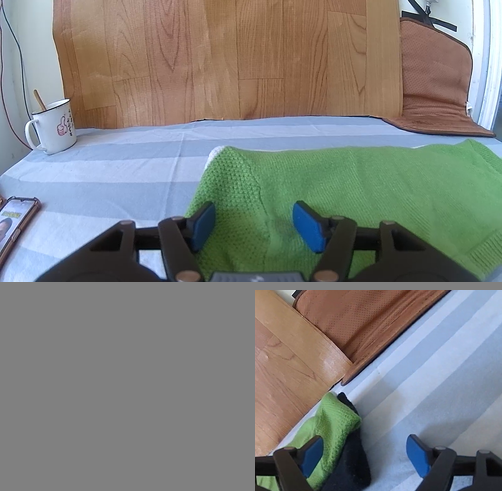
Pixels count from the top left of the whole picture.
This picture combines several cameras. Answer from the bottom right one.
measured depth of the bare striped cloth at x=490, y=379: 14.9 cm.
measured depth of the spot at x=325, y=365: 52.9 cm.
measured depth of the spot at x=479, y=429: 12.8 cm.
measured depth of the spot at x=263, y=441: 56.1 cm.
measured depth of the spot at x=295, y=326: 48.6 cm.
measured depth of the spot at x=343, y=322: 50.3 cm.
